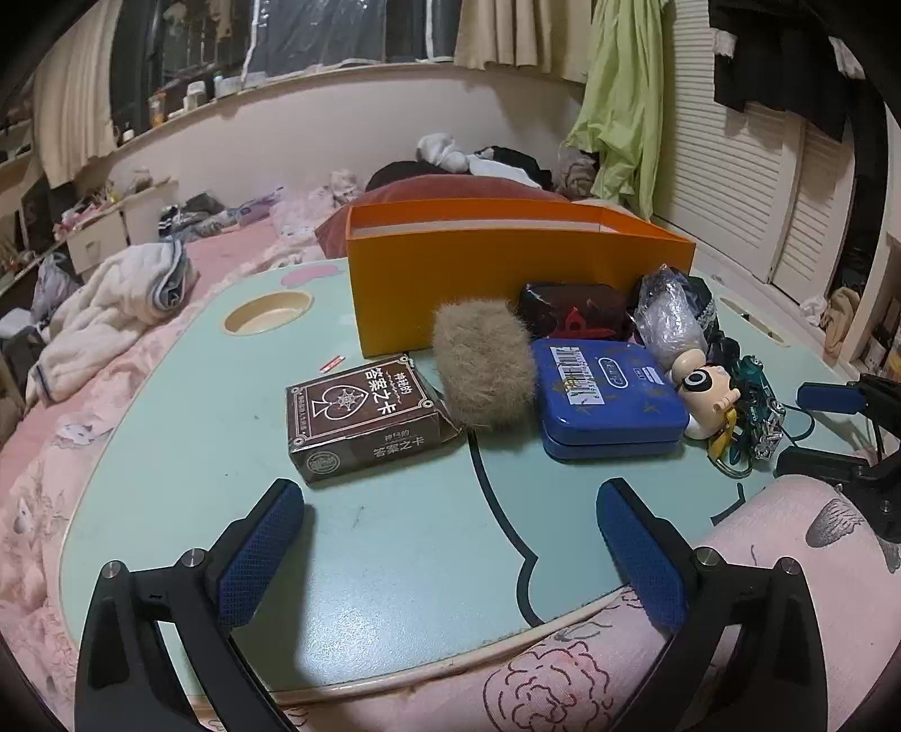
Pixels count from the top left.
Input: Determine the length of the brown card box at pixel x=367, y=415. Report lengths in cm. Reply in plain English.
Output: Around 5.6 cm, longest side.
Input: Between the orange box at pixel x=414, y=255 and the brown card box at pixel x=367, y=415, what's the distance in cm? Reply in plain English.
Output: Best guess: 7.8 cm.
